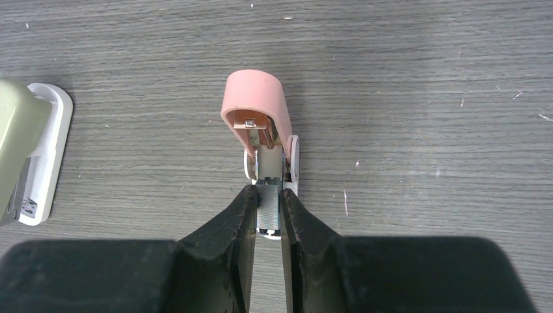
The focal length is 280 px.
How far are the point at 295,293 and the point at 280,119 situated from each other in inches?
2.51

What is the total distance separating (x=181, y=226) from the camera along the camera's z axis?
19.4 centimetres

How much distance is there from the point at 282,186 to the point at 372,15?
102mm

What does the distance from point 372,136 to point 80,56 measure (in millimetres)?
191

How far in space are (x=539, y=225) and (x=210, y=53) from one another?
209 millimetres

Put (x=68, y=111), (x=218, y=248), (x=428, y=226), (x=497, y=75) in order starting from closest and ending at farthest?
(x=218, y=248)
(x=497, y=75)
(x=428, y=226)
(x=68, y=111)

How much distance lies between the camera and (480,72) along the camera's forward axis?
14.4 cm

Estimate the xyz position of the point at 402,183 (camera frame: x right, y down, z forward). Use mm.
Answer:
(74, 14, 162)

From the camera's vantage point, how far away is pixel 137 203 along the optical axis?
0.644ft

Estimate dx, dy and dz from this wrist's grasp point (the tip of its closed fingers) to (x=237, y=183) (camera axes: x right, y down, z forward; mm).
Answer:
(-20, -3, 31)

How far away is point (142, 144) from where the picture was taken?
0.187m

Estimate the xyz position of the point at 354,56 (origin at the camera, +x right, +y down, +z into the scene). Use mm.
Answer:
(44, -57, 153)

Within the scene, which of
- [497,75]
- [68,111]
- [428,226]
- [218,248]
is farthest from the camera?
[68,111]

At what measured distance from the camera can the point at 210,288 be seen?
0.053 meters

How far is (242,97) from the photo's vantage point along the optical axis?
9.6 centimetres

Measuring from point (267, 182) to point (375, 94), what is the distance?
0.254 ft

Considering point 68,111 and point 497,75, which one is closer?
point 497,75

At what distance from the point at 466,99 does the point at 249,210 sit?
129 millimetres

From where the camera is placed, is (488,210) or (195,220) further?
(195,220)

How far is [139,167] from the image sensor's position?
7.50 inches

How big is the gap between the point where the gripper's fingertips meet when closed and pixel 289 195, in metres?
0.025

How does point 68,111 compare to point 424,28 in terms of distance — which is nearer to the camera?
point 424,28

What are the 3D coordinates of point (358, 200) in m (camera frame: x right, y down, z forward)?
(0.051, 0.024, 0.169)

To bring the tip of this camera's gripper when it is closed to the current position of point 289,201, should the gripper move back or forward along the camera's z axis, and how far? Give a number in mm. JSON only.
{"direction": "back", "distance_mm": 31}

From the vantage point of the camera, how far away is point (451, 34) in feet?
0.470

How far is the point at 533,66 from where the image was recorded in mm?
140

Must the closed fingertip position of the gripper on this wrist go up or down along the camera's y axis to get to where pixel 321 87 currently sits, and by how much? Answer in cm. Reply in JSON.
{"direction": "up", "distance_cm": 5.9}
